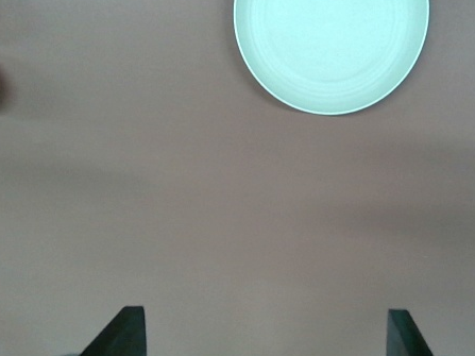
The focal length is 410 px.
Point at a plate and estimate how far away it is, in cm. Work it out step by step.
Pixel: (331, 6)
Edges: (234, 13), (428, 13)
Apparent span = 428 − 234 = 194 px
Physical span ≈ 22.7 cm
Depth = focal length × physical span ÷ apparent span = 410 × 22.7 ÷ 194 = 48.0 cm
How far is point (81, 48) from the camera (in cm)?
50.5
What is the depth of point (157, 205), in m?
0.570
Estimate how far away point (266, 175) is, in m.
0.557
